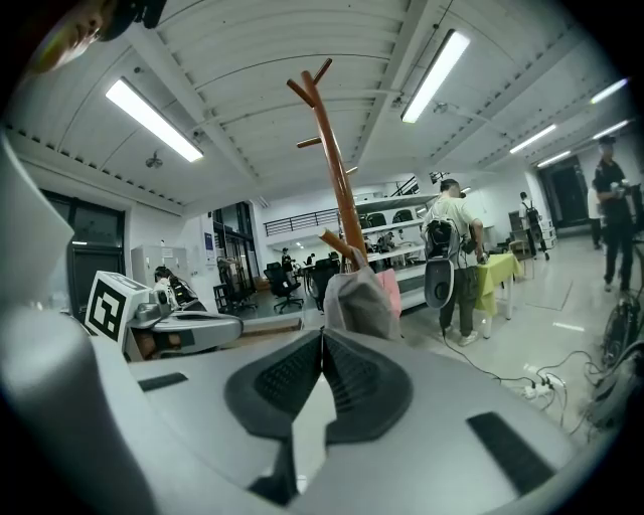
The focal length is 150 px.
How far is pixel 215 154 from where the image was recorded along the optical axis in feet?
5.212

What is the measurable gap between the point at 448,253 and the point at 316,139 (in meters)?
1.330

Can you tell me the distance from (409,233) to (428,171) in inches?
65.09

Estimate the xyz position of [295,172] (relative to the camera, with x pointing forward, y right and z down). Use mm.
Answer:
(2532, -495, -1503)

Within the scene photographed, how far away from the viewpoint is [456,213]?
3.356 ft

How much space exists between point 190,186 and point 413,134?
381.7 cm

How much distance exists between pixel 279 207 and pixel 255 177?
5.773ft

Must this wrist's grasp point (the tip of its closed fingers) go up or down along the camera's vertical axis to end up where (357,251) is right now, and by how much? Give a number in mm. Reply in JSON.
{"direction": "up", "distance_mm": 59}

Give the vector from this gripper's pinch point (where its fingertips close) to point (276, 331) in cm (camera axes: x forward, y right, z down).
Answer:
(209.1, -72.6, 115.2)

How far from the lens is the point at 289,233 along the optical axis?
411.1 cm

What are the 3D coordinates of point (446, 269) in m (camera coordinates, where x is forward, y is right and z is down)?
(1.062, 1.032, 0.115)

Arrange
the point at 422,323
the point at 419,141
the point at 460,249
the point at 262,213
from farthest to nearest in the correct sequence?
the point at 262,213 > the point at 419,141 > the point at 422,323 > the point at 460,249

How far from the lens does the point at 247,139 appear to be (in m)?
1.536

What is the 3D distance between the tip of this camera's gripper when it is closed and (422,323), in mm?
2247

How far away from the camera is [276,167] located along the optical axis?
2300mm

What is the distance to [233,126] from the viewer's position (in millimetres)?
1276

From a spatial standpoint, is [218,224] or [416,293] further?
[218,224]

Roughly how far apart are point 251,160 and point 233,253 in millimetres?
2844

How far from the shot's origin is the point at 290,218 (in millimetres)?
4108

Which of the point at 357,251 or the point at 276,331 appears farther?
the point at 276,331

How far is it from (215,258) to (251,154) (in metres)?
2.909

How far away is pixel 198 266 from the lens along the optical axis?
8.829ft

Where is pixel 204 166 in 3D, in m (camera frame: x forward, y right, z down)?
(1.718, -1.741, -1.314)

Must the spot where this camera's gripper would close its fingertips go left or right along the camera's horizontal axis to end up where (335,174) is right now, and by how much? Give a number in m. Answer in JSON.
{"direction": "right", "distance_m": 0.032}

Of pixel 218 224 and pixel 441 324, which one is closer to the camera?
pixel 441 324

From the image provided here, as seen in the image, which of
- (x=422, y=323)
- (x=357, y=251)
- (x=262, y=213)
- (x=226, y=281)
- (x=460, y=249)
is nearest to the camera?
(x=357, y=251)

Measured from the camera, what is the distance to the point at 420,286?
271.2cm
